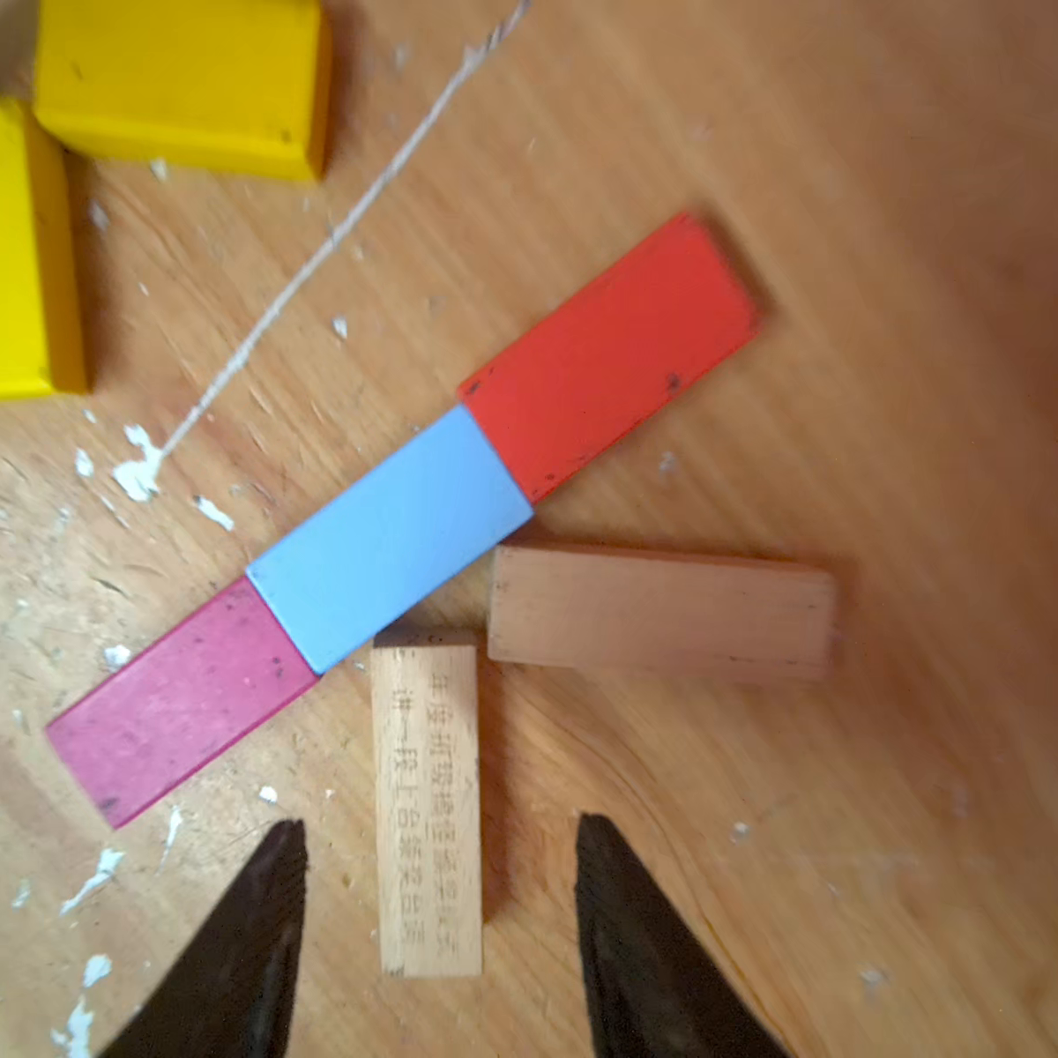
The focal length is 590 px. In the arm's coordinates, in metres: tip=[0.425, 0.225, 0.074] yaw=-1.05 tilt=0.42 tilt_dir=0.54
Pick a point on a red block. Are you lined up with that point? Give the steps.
Red block: at (663, 317)
Spot straight below the gripper: (447, 741)
Gap right in the image ≈ 0.046 m
Gap up in the image ≈ 0.089 m
Image right, in the arm's axes = (cos(yaw), sin(yaw)) = (cos(-1.05), sin(-1.05)) = (0.498, -0.867)
Image up, in the arm's axes = (-sin(yaw), cos(yaw)) = (0.867, 0.498)
Move = gap right × image right + gap up × image up = 0.046 × (0.498, -0.867) + 0.089 × (0.867, 0.498) = (0.100, 0.004) m
Target = tip + move = (0.425, 0.225) + (0.100, 0.004) = (0.525, 0.229) m
Length of the move = √(0.100² + 0.004²) = 0.100 m
Lined up (within 0.02 m)? 0.100 ≥ 0.02, so no
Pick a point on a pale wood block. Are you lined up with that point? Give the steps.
Pale wood block: at (421, 663)
Spot straight below the gripper: (447, 741)
Gap right in the image ≈ -0.005 m
Gap up in the image ≈ 0.017 m
Image right, in the arm's axes = (cos(yaw), sin(yaw)) = (cos(-1.05), sin(-1.05)) = (0.498, -0.867)
Image up, in the arm's axes = (-sin(yaw), cos(yaw)) = (0.867, 0.498)
Move = gap right × image right + gap up × image up = -0.005 × (0.498, -0.867) + 0.017 × (0.867, 0.498) = (0.012, 0.013) m
Target = tip + move = (0.425, 0.225) + (0.012, 0.013) = (0.437, 0.238) m
Length of the move = √(0.012² + 0.013²) = 0.018 m
Lined up (within 0.02 m)? 0.018 < 0.02, so yes
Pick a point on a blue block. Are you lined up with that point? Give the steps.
Blue block: at (434, 509)
Spot straight below the gripper: (447, 741)
Gap right in the image ≈ -0.003 m
Gap up in the image ≈ 0.050 m
Image right, in the arm's axes = (cos(yaw), sin(yaw)) = (cos(-1.05), sin(-1.05)) = (0.498, -0.867)
Image up, in the arm's axes = (-sin(yaw), cos(yaw)) = (0.867, 0.498)
Move = gap right × image right + gap up × image up = -0.003 × (0.498, -0.867) + 0.050 × (0.867, 0.498) = (0.042, 0.028) m
Target = tip + move = (0.425, 0.225) + (0.042, 0.028) = (0.467, 0.253) m
Length of the move = √(0.042² + 0.028²) = 0.050 m
Lined up (within 0.02 m)? 0.050 ≥ 0.02, so no
